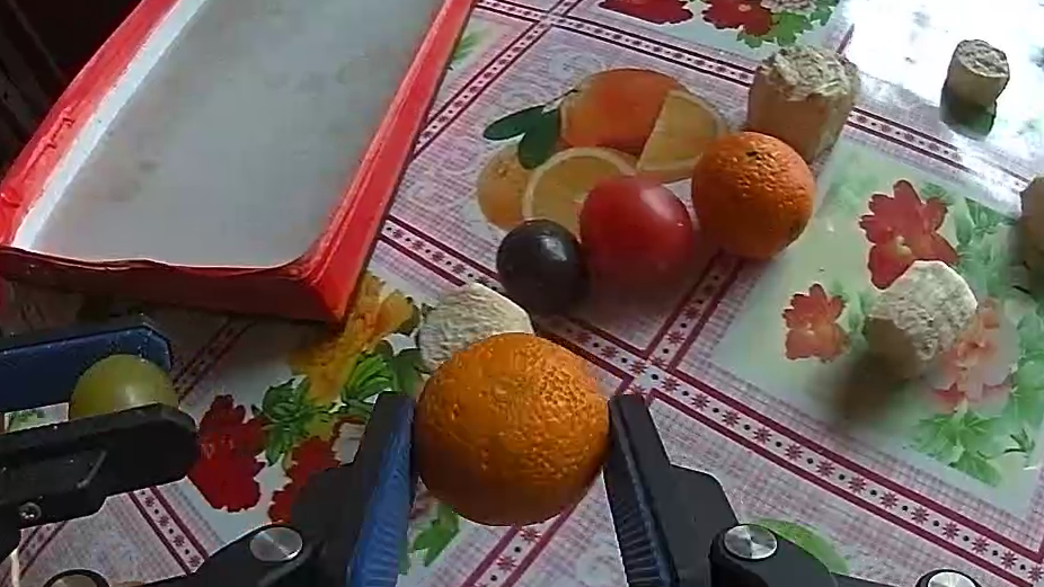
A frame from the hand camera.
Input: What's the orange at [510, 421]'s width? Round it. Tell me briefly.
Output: 0.03 metres wide.
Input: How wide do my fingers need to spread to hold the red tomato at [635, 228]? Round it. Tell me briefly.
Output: Around 0.03 metres across.
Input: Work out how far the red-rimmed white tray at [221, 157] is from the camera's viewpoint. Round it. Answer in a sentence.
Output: Its depth is about 0.28 metres.
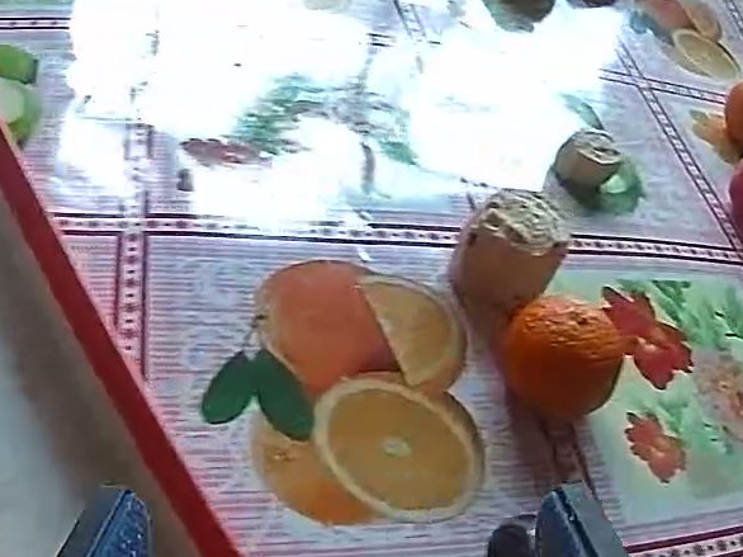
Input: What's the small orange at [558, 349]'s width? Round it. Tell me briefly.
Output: 0.04 metres wide.
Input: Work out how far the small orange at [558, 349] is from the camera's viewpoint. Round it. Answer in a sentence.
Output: Its depth is about 0.21 metres.
